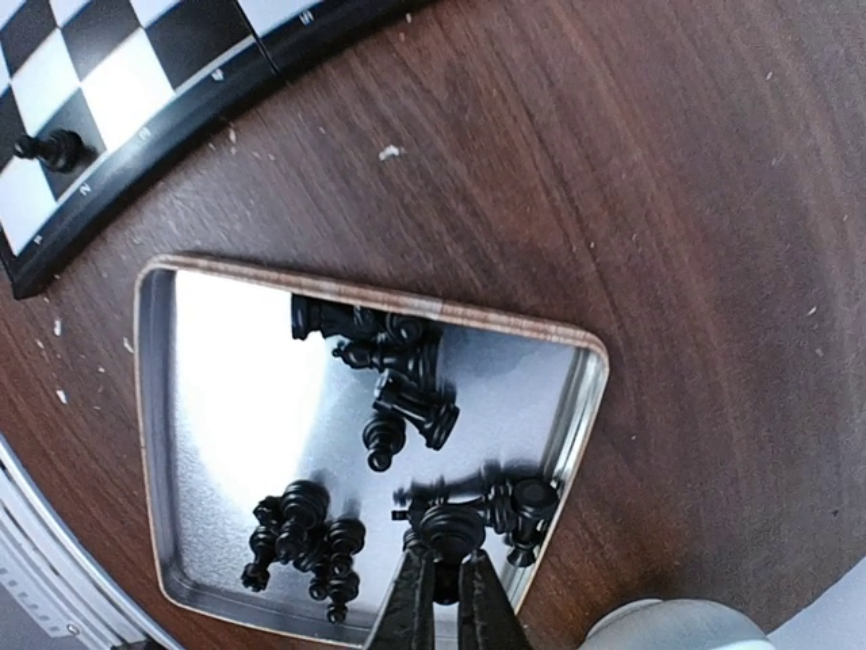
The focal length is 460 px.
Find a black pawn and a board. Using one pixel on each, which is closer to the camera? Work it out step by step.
Black pawn: pixel (383, 429), depth ≈ 15.8 cm
Board: pixel (133, 75), depth ≈ 11.6 cm
Depths: 11.6 < 15.8
Closer to the camera: board
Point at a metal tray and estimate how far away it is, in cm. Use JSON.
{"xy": [251, 409], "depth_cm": 16.1}
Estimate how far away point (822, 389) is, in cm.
17.5
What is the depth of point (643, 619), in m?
0.166
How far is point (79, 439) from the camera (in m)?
0.163
